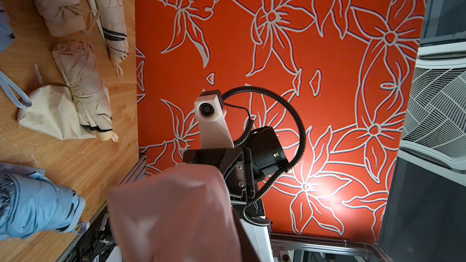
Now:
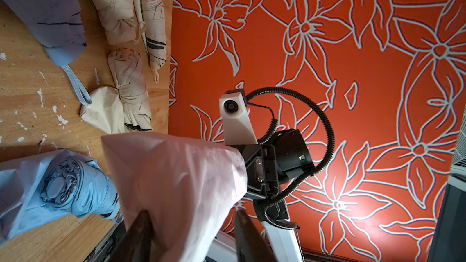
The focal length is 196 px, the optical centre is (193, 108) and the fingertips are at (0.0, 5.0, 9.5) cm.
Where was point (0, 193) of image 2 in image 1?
out of view
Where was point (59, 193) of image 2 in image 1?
out of view
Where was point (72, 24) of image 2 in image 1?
out of view
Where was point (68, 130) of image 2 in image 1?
[2, 140]
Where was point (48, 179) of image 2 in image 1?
out of view
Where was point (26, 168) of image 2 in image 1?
out of view
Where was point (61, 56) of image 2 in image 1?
out of view
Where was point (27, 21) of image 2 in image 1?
out of view
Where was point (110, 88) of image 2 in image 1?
[55, 87]
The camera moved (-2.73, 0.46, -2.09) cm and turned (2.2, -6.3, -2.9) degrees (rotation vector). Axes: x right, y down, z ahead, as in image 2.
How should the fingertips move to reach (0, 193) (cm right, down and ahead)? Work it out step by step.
In image 1: out of view, so can't triangulate
Depth: about 18.5 cm
Right of the camera: about -18.3 cm
Down from the camera: about 7.5 cm
From the fingertips = (right, down, depth) - fingertips = (-18.3, 7.5, 18.5) - (0.0, 5.0, 9.5) = (-18.3, 2.5, 9.0) cm
If I closed now, would that point be between the fingertips? no
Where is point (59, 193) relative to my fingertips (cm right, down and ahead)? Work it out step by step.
In image 1: out of view, so can't triangulate
Depth: about 22.8 cm
Right of the camera: about -15.6 cm
Down from the camera: about 9.2 cm
From the fingertips = (right, down, depth) - fingertips = (-15.6, 9.2, 22.8) - (0.0, 5.0, 9.5) = (-15.6, 4.2, 13.3) cm
If I closed now, would that point be between the fingertips? no
